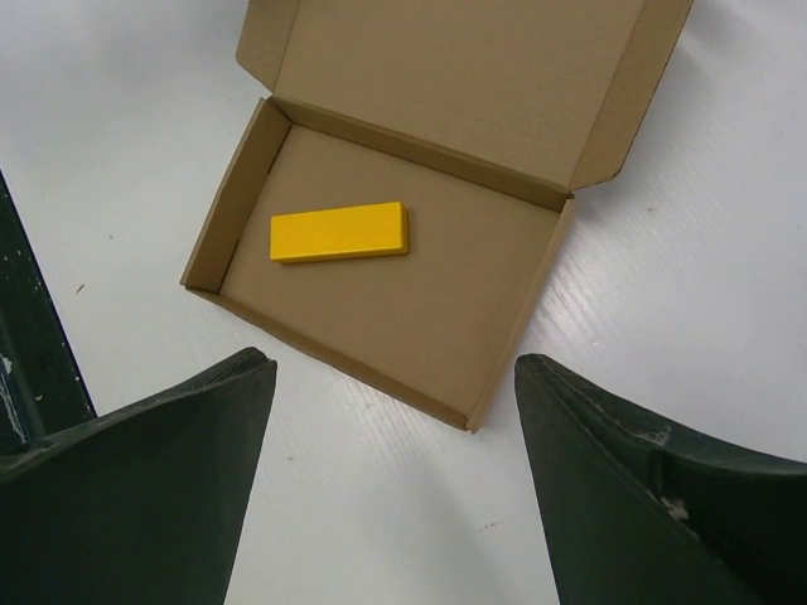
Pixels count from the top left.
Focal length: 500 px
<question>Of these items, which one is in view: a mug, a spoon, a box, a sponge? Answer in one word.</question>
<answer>Box</answer>
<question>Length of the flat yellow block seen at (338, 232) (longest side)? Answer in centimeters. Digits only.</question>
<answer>9.0</answer>
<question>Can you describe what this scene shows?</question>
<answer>An open, shallow cardboard box sits on a scuffed white surface with its lid folded back. A single yellow rectangular block lies inside it. Two dark gripper fingers reach in from the bottom of the view.</answer>
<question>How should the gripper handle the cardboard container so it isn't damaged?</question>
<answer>Hold it lightly by a side wall, since thin cardboard can bend or crush if squeezed hard.</answer>
